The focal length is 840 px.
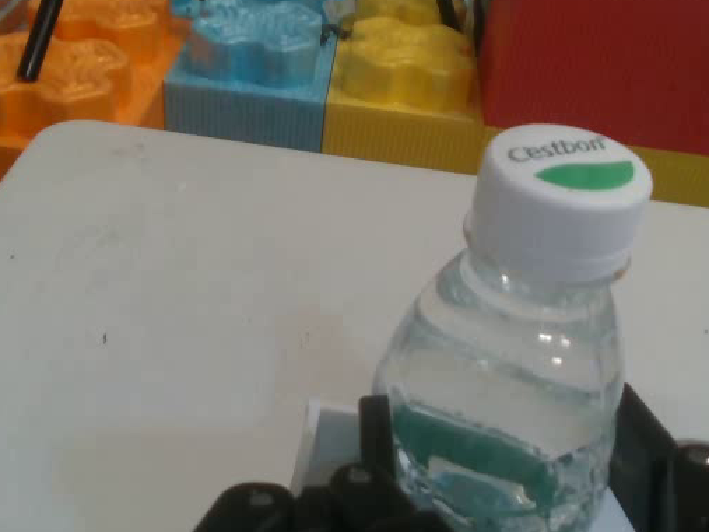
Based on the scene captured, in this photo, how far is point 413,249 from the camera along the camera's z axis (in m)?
0.461

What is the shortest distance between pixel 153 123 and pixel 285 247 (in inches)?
14.15

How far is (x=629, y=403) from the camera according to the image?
0.562 feet

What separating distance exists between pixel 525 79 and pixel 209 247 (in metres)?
0.431

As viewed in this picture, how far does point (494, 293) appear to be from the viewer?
0.168 metres

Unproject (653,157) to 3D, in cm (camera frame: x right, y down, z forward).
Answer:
(28.1, -10.2, 80.7)

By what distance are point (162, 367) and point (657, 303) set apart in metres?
0.258

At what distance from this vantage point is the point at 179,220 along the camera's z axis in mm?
454

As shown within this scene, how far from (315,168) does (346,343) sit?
15.5cm

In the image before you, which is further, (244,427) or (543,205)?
(244,427)

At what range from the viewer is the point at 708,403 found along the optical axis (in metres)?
0.393

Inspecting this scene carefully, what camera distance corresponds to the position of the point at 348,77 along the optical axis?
80.9 cm

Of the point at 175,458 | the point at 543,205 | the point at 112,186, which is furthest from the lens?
the point at 112,186

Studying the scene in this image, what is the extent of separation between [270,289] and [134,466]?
12.4 cm

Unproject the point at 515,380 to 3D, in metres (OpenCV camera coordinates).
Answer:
(0.032, 0.023, 0.168)

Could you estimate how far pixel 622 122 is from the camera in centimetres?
78.8

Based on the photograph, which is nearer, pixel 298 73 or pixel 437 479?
pixel 437 479

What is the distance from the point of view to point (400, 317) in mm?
414

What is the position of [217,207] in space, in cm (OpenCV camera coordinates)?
(-7.6, -3.2, 46.8)

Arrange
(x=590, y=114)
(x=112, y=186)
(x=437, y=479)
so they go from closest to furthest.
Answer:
1. (x=437, y=479)
2. (x=112, y=186)
3. (x=590, y=114)

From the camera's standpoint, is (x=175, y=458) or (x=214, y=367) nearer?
(x=175, y=458)

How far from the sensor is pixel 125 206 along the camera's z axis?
1.504 feet

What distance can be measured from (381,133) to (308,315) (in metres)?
0.426
